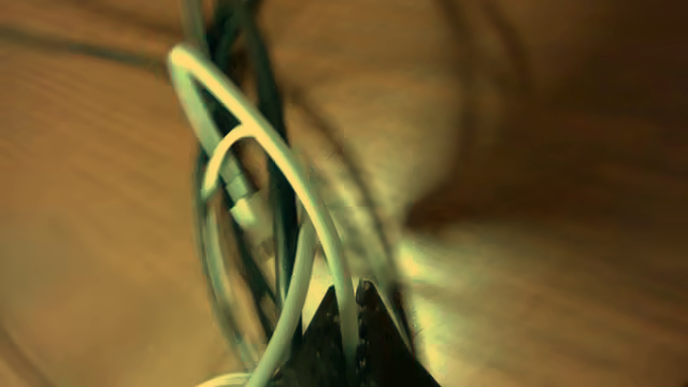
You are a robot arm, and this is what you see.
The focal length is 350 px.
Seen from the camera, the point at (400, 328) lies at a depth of 12.2 centimetres.
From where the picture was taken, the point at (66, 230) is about 20.3 centimetres away.
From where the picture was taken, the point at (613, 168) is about 8.2 centimetres away.
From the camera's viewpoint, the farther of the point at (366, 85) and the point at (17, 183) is the point at (17, 183).
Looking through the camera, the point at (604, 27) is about 7.5 centimetres away.
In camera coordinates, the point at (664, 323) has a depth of 8.7 centimetres.
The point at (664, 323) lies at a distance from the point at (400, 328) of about 7.1 centimetres.
